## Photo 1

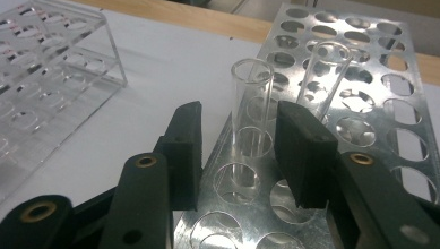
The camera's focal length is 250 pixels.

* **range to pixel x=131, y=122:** 8.6 inches
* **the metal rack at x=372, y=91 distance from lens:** 5.6 inches
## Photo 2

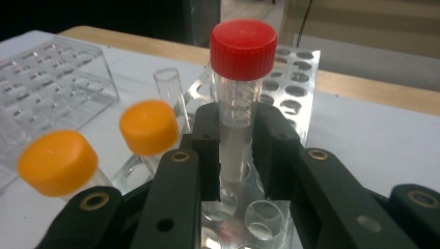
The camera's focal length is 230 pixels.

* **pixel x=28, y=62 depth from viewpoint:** 9.2 inches
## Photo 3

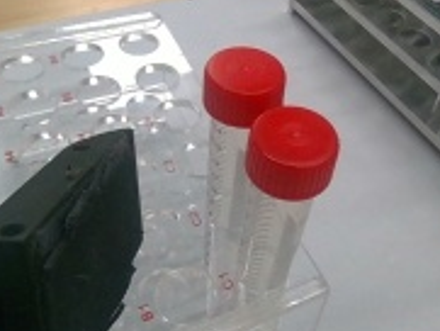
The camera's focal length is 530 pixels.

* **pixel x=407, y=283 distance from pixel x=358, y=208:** 1.8 inches
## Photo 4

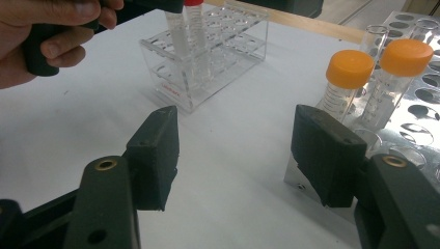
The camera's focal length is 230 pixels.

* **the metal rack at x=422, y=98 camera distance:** 6.6 inches
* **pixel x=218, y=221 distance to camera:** 7.5 inches
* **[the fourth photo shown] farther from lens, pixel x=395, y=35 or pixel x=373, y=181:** Pixel x=395, y=35
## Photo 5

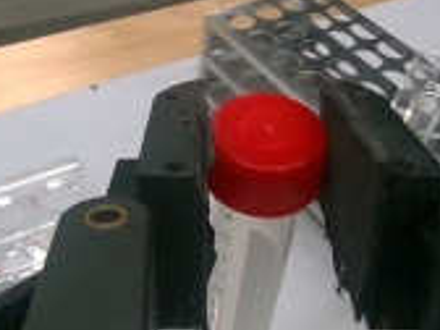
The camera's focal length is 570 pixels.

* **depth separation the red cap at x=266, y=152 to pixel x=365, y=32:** 11.5 inches
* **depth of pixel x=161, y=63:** 18.4 inches
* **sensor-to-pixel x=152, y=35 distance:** 19.6 inches
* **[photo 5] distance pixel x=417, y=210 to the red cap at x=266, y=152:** 0.9 inches
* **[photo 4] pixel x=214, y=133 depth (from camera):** 10.1 inches
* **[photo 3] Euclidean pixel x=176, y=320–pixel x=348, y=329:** 4.0 inches
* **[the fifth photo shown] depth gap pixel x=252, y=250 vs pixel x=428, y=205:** 1.0 inches
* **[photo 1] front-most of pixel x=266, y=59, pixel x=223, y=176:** Pixel x=223, y=176
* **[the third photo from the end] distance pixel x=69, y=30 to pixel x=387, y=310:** 7.3 inches
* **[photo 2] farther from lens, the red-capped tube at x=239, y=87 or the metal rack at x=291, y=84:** The metal rack
